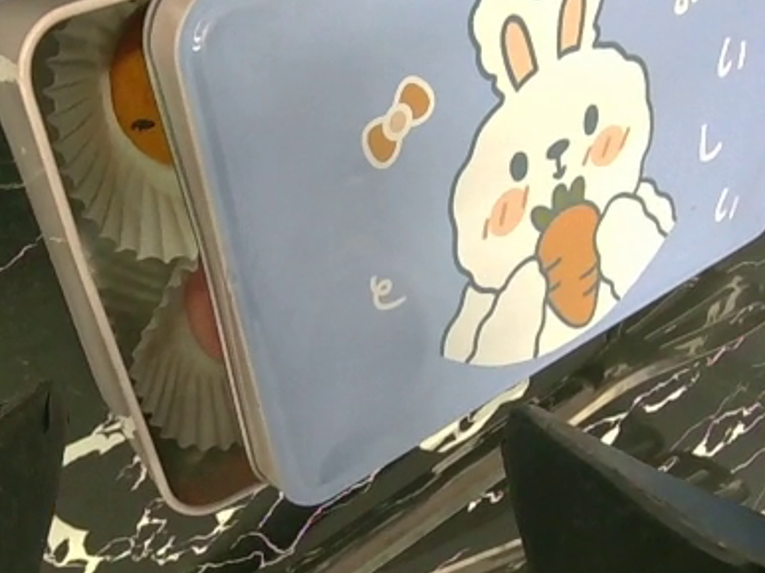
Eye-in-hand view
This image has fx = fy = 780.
Is the tin lid right of the gripper or left of it? Reply in plain English.

The side of the gripper that the tin lid is on is the right.

Along the approach direction, how far must the gripper still advance to reach the tin lid (millimetres)? Reply in plain English.

Looking down the gripper's axis, the fingertips are behind the tin lid by 59 millimetres.

